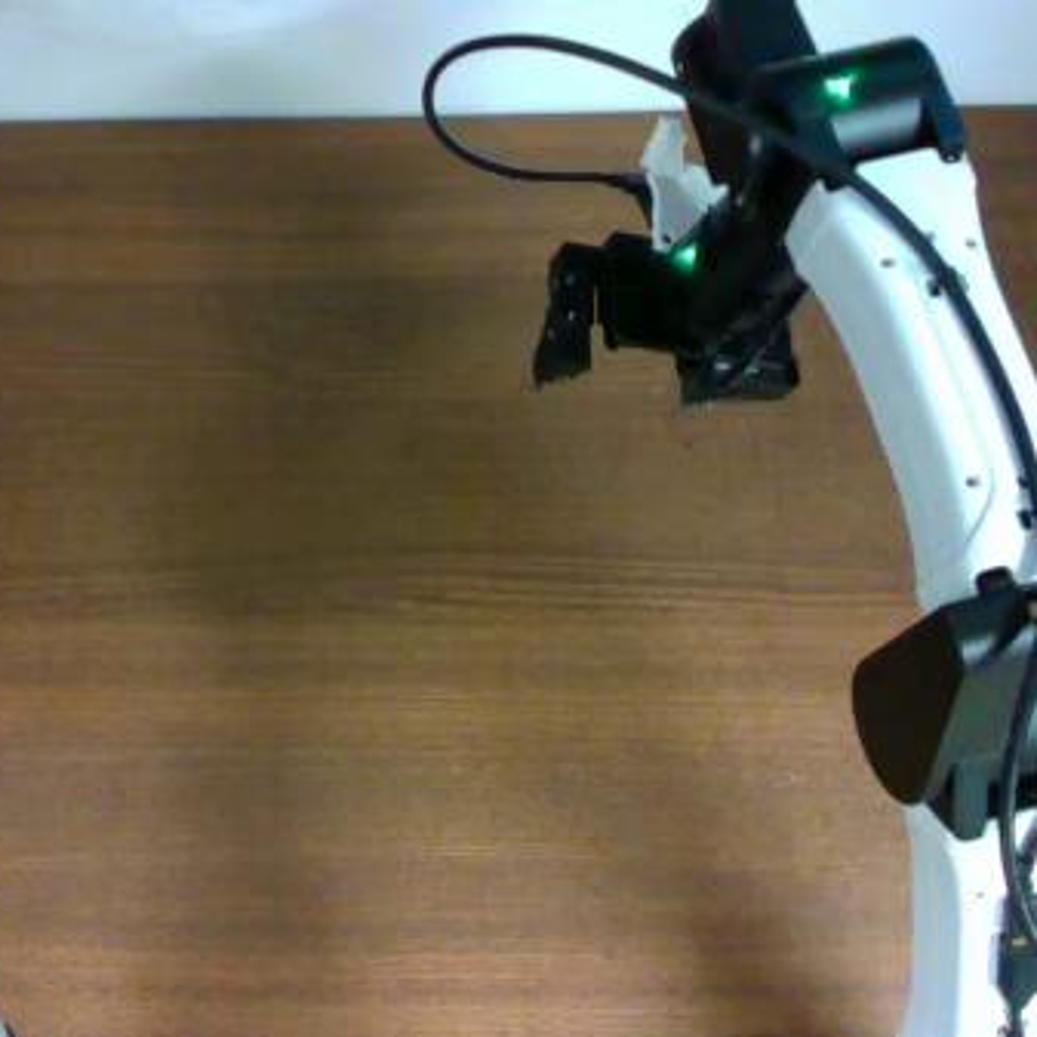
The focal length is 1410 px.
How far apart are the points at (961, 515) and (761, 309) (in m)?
0.207
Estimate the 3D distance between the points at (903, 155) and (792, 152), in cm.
4.3
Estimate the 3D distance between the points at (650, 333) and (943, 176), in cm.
18.8
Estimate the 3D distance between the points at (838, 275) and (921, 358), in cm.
5.6
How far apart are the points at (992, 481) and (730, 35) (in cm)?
25.3
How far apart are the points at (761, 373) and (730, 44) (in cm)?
17.6
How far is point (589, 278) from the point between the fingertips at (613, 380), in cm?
9.6
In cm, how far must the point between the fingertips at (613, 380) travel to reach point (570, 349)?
10.0
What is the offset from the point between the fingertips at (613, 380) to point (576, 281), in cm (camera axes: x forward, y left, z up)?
-8.5, 3.2, 4.1
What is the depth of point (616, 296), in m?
0.718
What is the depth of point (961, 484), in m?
0.520
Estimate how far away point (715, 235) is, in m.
0.674
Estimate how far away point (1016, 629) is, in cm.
49.8
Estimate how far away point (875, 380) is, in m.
0.568
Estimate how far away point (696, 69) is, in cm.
67.1
